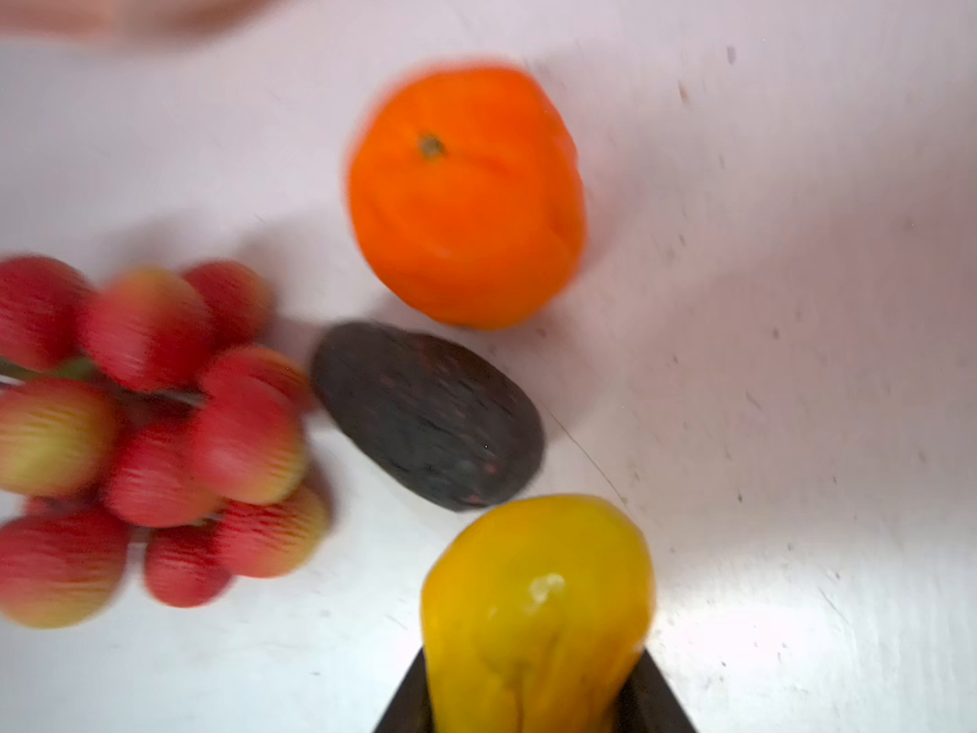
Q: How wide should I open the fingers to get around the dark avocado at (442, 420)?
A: 44 millimeters
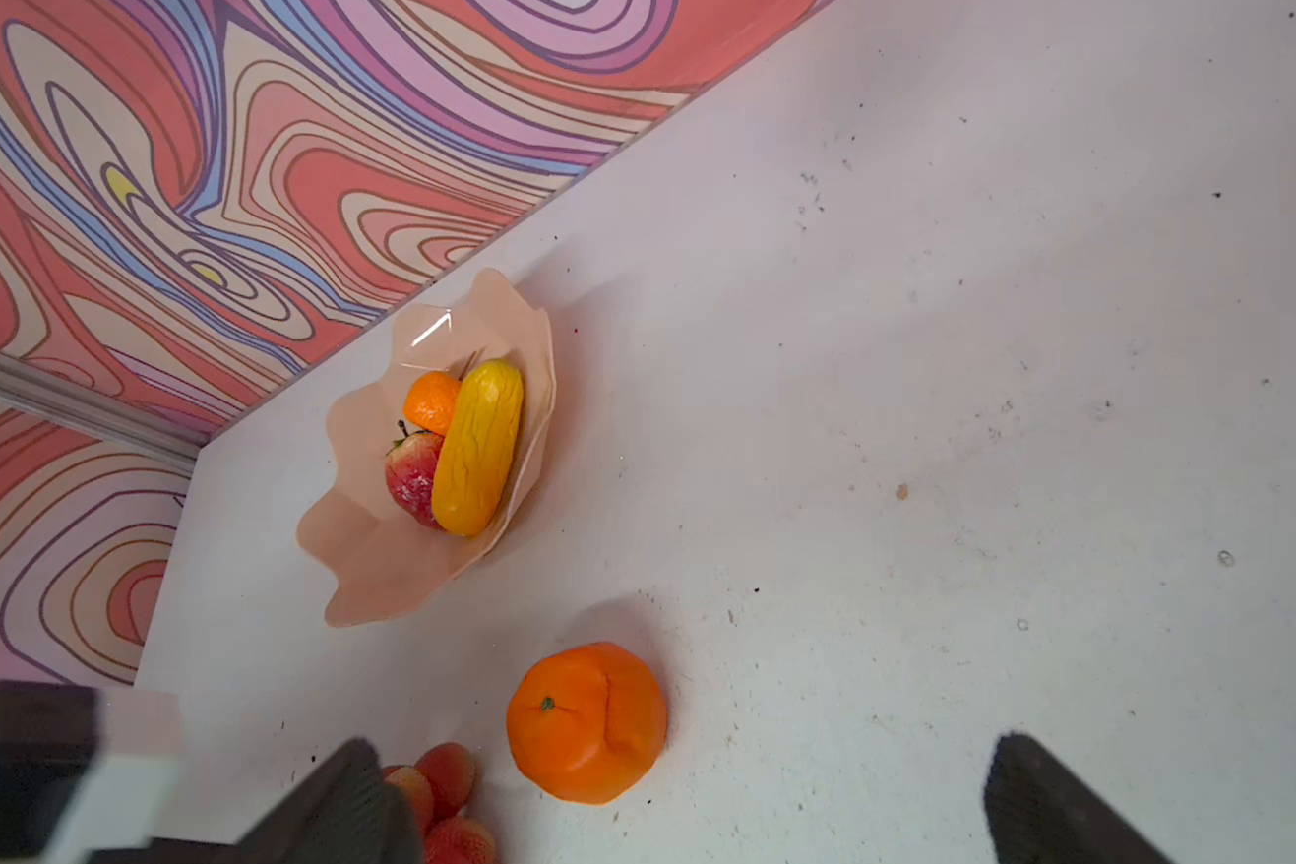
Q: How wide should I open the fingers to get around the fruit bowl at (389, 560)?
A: 236 millimeters
